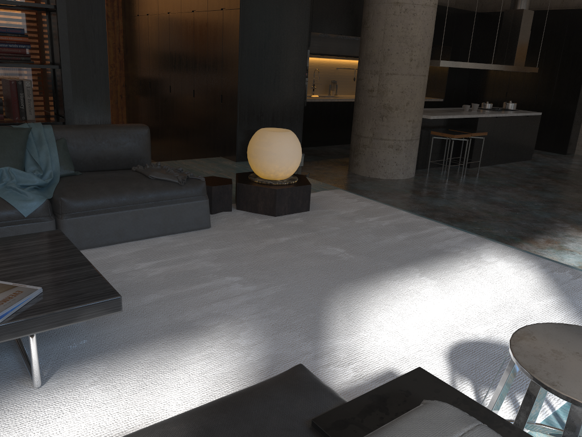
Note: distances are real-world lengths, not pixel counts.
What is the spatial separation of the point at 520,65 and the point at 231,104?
6.42m

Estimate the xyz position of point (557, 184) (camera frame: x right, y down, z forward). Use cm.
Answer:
(431, -56, 815)

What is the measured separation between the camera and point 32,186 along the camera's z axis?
3094 mm

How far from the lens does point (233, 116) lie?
19.6 feet

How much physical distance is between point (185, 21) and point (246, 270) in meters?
4.74

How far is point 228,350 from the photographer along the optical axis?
2.19m

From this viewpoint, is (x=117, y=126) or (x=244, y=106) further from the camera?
(x=244, y=106)

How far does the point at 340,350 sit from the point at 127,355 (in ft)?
3.00

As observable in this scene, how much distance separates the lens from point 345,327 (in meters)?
2.44

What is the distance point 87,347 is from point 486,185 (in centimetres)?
691

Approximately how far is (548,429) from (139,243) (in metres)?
2.52

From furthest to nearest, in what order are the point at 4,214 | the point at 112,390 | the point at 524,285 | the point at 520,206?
the point at 520,206
the point at 524,285
the point at 4,214
the point at 112,390

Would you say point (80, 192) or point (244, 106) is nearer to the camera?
point (80, 192)

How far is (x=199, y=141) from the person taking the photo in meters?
6.75

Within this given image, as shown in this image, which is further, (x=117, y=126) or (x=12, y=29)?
(x=12, y=29)

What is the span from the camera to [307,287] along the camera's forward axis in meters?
2.84

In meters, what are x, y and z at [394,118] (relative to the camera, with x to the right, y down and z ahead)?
(1.54, -1.49, 7.50)

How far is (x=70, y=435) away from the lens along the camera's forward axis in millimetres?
1656

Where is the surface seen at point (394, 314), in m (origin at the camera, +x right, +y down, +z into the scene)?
(0.53, 0.49, 2.59)

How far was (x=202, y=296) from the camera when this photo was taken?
2658 millimetres

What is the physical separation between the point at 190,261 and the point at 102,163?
3.77 feet

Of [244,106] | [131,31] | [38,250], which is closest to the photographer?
[38,250]

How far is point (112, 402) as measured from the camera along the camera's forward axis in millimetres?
1825
